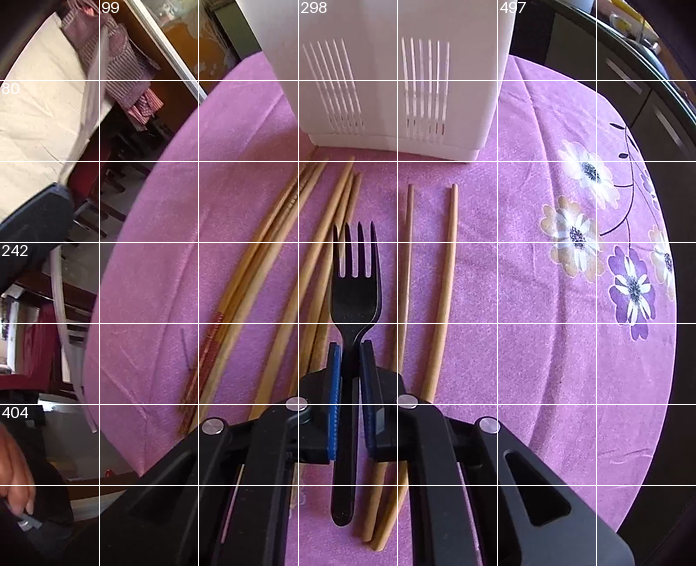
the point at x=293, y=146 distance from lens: 0.201 metres
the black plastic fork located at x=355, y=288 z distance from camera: 0.133 metres
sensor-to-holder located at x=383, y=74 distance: 0.111 metres
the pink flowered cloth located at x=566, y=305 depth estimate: 0.125 metres
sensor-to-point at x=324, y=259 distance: 0.163 metres
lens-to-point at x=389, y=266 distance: 0.156 metres
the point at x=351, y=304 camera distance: 0.129 metres
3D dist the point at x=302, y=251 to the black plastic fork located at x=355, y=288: 0.054 metres
